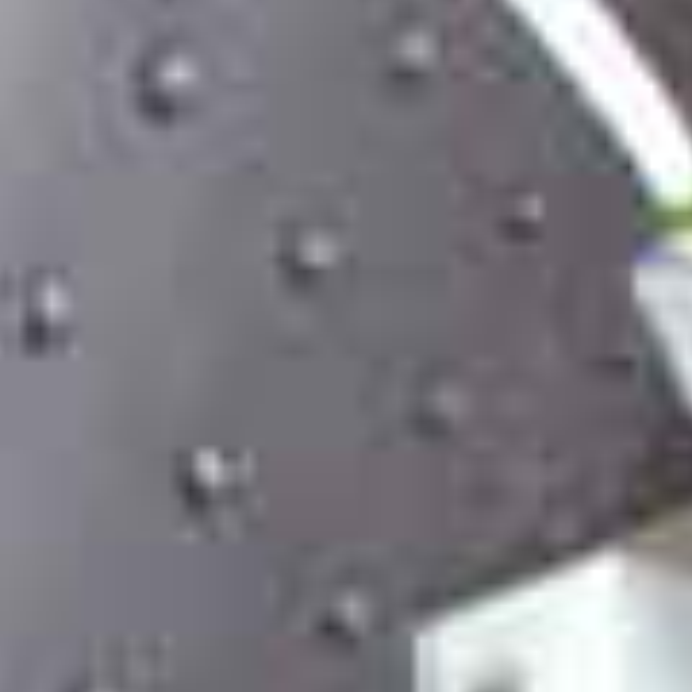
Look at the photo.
### Which would the camera see as farther away: point (340, 259) or point (17, 317)?
point (340, 259)

### Which would the camera see as farther away: point (167, 501) or point (559, 593)?
point (559, 593)

### Find out if point (305, 524) is farther than 76 millimeters from the camera
(Y/N)
Y.

### what is distance of point (524, 536) to the camera
Report lengths in millimetres. Number only.
176

